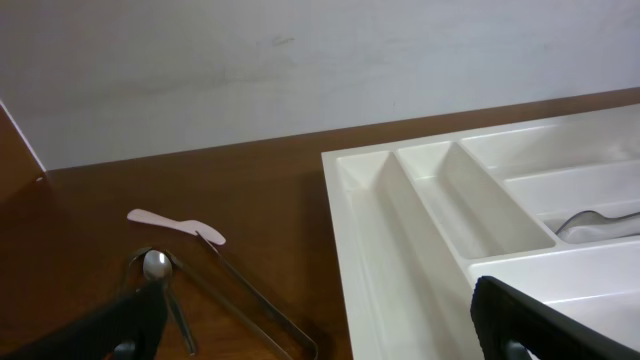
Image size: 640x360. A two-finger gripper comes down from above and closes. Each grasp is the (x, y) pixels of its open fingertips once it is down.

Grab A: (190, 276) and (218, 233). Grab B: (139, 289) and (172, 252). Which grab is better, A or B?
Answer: B

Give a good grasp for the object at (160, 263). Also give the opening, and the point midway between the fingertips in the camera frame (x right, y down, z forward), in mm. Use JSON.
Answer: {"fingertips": [[146, 286], [172, 255]], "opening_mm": 44, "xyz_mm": [-177, 98, 354]}

